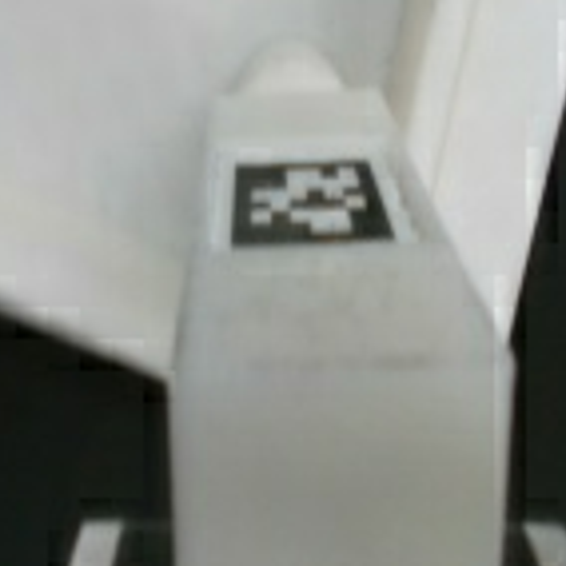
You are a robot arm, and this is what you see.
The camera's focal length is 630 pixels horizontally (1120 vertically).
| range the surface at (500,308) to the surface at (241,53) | 6 centimetres |
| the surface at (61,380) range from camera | 16 centimetres |
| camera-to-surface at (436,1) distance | 12 centimetres |
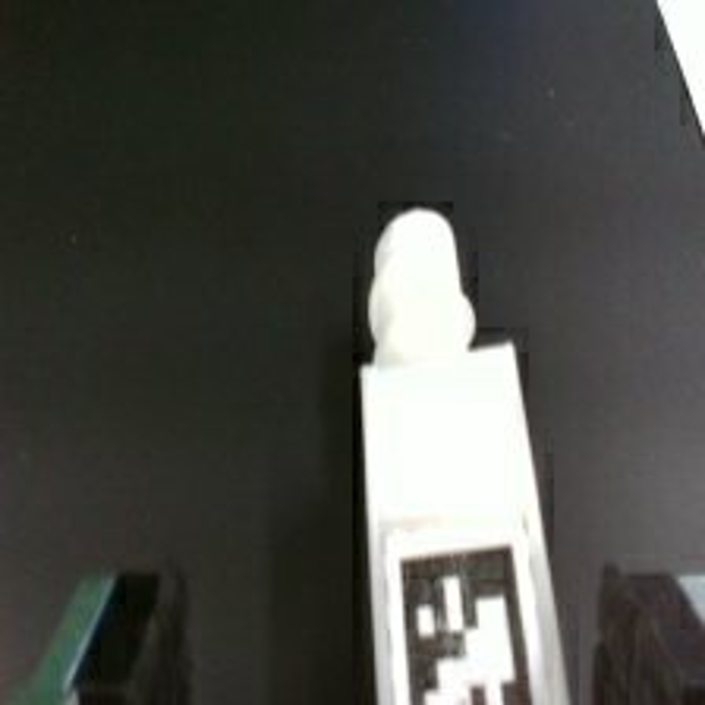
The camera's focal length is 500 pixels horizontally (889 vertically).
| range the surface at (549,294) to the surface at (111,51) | 15 centimetres |
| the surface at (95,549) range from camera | 12 centimetres |
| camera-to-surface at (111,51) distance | 18 centimetres |
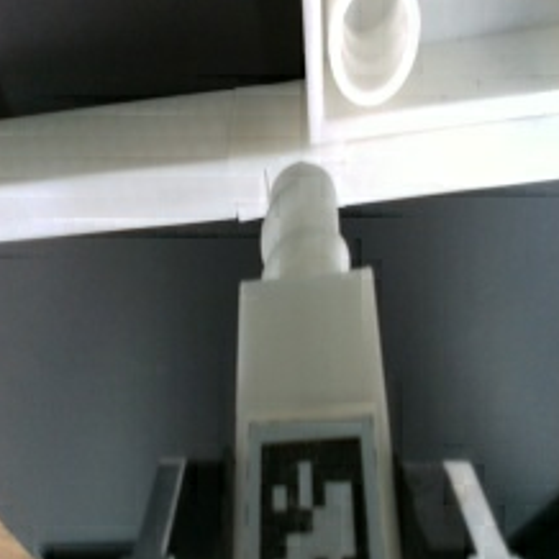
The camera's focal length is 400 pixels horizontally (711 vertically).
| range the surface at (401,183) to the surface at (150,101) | 12 centimetres |
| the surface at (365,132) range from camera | 17 centimetres |
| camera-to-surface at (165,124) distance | 19 centimetres |
